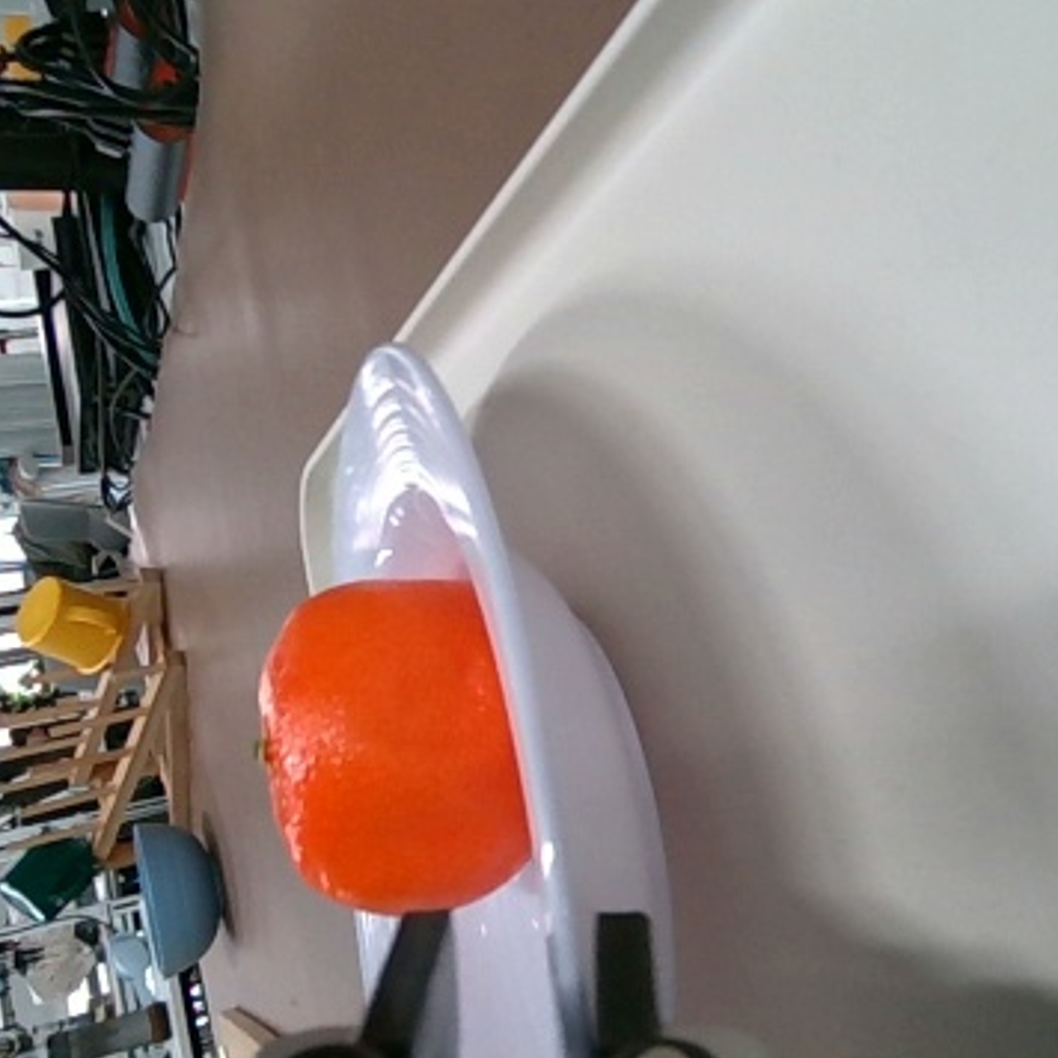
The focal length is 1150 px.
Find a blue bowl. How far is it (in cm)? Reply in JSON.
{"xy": [179, 875], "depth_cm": 95.3}
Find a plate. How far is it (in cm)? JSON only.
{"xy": [384, 491], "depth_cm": 23.4}
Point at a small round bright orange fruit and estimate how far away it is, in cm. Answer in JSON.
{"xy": [384, 705], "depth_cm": 19.3}
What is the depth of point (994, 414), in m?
0.139
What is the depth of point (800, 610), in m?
0.180
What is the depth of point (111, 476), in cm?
112.9
